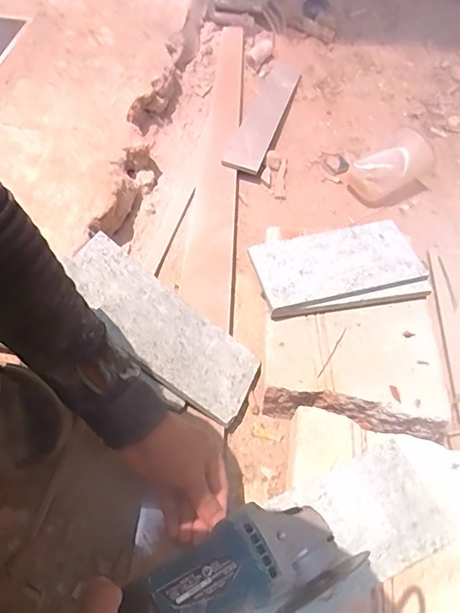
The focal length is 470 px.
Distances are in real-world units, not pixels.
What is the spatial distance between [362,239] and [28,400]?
432 millimetres

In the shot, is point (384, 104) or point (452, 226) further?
point (384, 104)

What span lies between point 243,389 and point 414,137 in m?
0.498

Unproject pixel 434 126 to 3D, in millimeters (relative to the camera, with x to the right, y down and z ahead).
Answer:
(378, -332, 873)

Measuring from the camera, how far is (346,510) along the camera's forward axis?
1.433ft

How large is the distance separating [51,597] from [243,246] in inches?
19.61

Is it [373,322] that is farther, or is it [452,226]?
[452,226]

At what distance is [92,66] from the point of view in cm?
82.6

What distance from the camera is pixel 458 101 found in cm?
91.3

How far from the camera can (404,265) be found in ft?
1.891

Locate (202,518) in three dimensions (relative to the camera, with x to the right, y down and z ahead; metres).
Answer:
(-0.025, 0.193, 0.430)

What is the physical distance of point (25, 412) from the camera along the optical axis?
45.5 centimetres

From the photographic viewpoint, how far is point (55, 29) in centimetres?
89.1

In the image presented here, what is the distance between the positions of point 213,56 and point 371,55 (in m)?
0.327

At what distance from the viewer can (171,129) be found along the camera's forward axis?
2.784ft

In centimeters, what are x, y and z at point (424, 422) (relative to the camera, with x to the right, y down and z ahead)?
(21.2, 12.6, 51.6)

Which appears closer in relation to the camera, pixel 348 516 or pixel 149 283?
pixel 348 516

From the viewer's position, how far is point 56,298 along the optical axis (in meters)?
0.368

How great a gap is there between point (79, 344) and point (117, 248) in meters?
0.211

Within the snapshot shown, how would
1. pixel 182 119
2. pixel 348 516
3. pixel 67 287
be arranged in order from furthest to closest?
pixel 182 119 → pixel 348 516 → pixel 67 287

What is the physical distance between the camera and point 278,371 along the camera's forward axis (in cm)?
52.3

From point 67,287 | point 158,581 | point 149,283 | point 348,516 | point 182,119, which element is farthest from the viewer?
point 182,119

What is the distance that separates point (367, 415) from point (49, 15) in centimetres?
93.2
